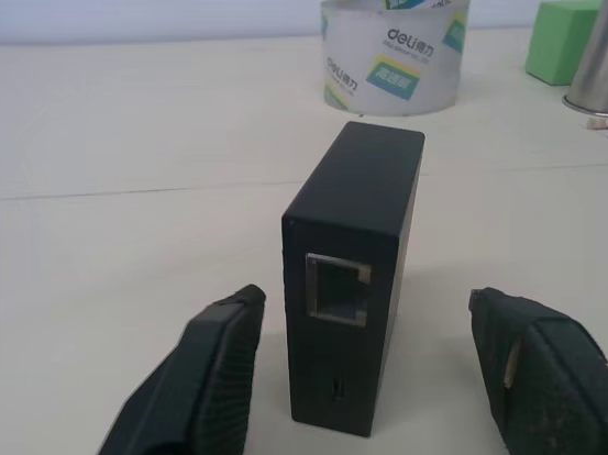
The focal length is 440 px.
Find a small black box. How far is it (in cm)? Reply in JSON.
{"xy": [353, 269], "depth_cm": 8.1}
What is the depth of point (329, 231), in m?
0.078
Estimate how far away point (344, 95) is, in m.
0.298
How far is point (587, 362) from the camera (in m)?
0.065
